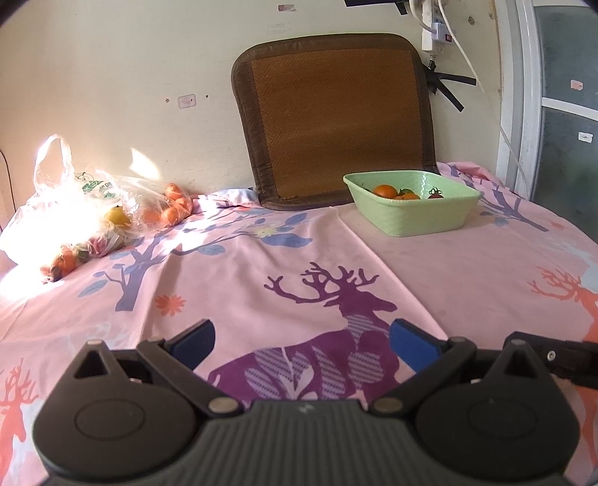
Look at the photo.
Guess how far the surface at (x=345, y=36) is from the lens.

39.2 cm.

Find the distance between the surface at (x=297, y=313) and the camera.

22.7 cm.

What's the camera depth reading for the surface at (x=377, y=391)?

15.8 cm.

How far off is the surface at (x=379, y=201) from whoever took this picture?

30.9 cm.

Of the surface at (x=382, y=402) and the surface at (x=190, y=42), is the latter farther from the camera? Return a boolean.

True

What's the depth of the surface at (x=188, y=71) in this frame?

38.5 cm.

